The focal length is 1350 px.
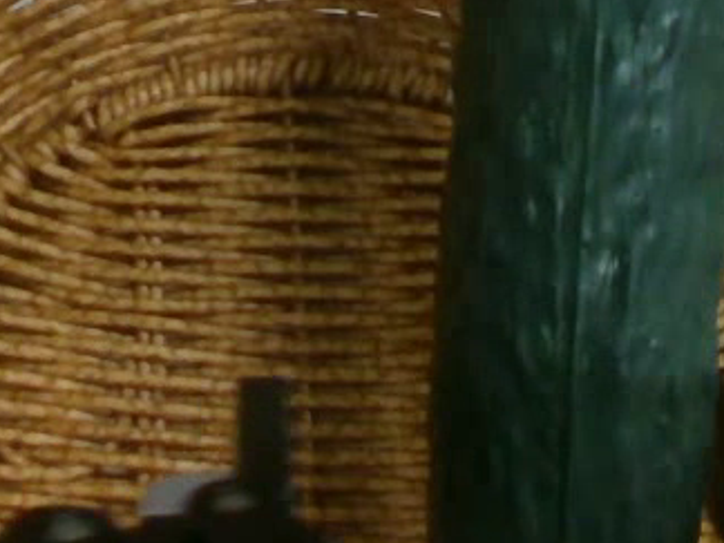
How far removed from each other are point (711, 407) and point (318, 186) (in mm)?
103

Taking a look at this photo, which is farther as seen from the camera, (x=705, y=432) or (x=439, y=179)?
(x=439, y=179)

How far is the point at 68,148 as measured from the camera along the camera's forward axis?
10.22 inches

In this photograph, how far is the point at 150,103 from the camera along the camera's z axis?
261 mm

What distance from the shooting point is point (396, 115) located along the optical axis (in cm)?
26.4

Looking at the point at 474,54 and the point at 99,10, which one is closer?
the point at 474,54

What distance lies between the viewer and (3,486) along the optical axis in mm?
250

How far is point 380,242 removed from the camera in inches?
10.26

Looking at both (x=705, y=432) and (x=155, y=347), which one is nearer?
(x=705, y=432)

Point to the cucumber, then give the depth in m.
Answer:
(608, 155), 0.172 m

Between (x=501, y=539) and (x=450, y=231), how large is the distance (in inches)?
1.63

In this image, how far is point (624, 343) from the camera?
174mm

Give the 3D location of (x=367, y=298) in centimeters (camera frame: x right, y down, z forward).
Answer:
(0.1, 0.5, 25.9)

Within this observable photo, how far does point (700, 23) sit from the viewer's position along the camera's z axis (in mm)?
172

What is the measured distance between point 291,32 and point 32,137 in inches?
2.15

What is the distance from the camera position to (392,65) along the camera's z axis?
0.264 meters

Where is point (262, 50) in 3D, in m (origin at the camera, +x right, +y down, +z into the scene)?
(-0.019, -0.044, 0.262)

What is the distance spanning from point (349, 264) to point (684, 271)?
0.309 ft
